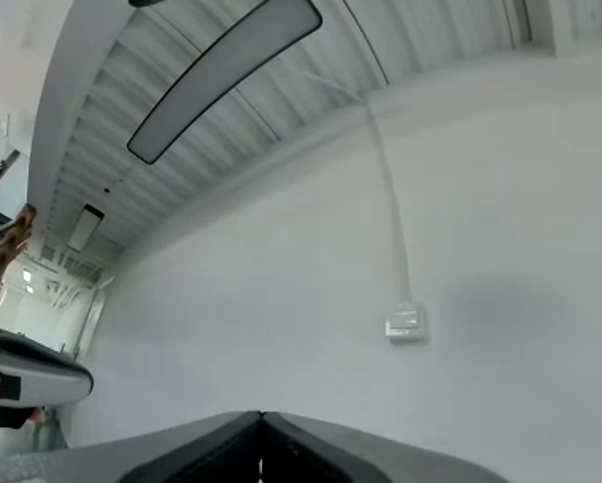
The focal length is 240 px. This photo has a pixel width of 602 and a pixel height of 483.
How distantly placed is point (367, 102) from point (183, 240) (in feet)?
4.498

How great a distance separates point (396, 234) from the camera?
688mm

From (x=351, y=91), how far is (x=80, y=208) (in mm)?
2827

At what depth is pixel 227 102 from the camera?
1332 millimetres

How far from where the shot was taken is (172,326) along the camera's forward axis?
1.070m

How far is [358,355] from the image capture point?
546 millimetres

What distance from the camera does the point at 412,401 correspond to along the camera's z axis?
0.423m

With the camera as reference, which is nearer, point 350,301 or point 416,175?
point 350,301

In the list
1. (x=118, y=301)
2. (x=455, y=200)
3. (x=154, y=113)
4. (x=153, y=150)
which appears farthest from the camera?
(x=118, y=301)

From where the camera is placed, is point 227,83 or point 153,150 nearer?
point 227,83

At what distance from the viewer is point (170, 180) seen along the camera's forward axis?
181.2cm

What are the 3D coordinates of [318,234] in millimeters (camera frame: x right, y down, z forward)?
(61, -26, 856)

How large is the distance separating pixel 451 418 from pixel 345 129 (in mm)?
1171

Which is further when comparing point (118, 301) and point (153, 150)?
point (118, 301)

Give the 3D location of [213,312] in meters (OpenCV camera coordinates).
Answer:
(-0.370, 0.293, 0.941)

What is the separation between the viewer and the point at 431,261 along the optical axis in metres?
0.586

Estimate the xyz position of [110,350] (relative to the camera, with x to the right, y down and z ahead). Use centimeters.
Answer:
(-154.5, 82.2, 144.1)

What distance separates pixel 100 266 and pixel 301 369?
3507mm

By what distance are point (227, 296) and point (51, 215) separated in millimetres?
3130

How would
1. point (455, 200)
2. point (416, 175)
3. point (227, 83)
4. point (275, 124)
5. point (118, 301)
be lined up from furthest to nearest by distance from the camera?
point (118, 301)
point (275, 124)
point (227, 83)
point (416, 175)
point (455, 200)

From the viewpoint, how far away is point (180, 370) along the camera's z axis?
33.58 inches

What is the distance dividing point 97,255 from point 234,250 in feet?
8.970

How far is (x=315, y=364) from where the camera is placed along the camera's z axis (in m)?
0.585
